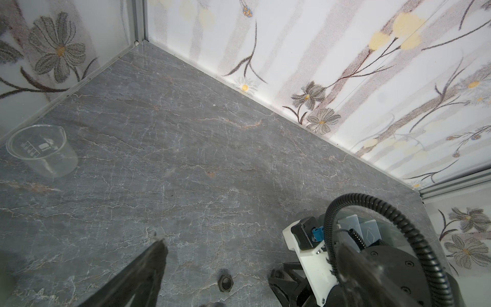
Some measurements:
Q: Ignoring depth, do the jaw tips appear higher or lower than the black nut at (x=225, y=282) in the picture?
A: higher
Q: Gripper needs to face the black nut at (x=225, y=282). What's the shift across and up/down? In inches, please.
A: left: 1.5 in, then down: 8.0 in
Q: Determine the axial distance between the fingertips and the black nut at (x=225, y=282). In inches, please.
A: roughly 3.6 in
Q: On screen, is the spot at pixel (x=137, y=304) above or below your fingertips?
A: below
